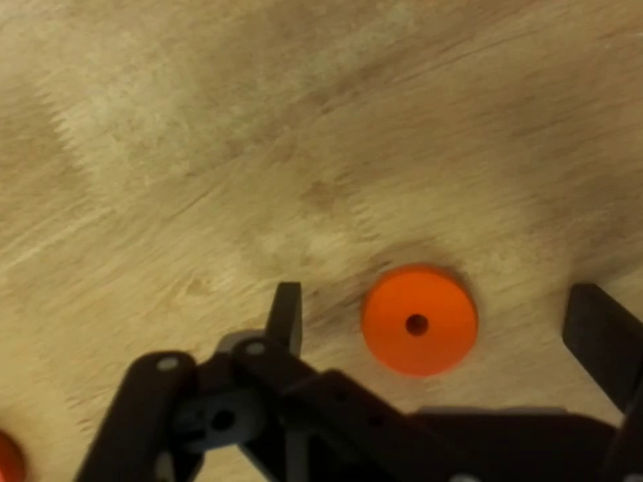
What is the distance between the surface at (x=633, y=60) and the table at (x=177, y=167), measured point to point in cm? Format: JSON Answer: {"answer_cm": 14.5}
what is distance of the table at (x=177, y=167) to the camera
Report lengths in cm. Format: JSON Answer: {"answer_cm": 16.8}
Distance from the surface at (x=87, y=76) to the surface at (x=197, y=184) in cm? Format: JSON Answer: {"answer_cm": 5.0}
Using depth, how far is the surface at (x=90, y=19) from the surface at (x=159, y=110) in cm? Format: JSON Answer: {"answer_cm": 3.6}
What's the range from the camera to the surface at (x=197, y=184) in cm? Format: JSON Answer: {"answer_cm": 16.8}
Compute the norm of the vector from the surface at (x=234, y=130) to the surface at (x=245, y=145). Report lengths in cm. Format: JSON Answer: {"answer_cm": 0.6}
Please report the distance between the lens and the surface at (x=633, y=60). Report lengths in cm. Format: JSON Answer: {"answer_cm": 14.2}
